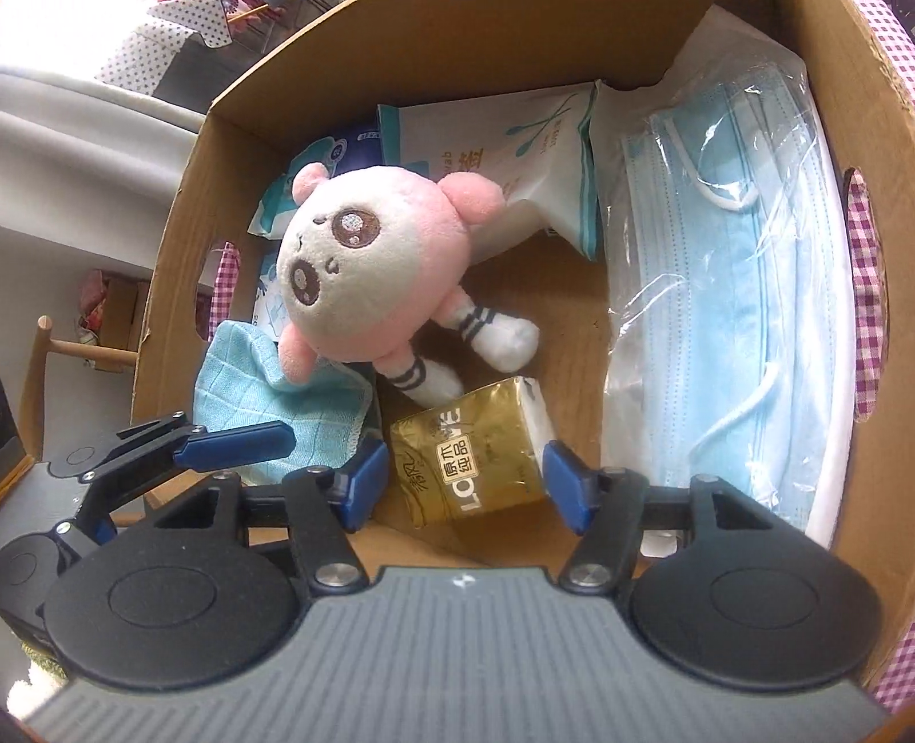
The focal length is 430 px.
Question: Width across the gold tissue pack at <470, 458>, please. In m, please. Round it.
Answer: approx. 0.05 m

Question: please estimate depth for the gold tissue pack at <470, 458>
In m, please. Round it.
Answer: approx. 0.16 m

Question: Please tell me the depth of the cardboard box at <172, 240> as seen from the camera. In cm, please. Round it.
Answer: approx. 25 cm

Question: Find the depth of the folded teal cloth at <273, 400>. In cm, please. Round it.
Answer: approx. 26 cm

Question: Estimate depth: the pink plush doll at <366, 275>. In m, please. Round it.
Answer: approx. 0.17 m

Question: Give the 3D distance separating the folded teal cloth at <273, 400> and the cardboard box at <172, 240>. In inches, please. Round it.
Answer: approx. 6 in

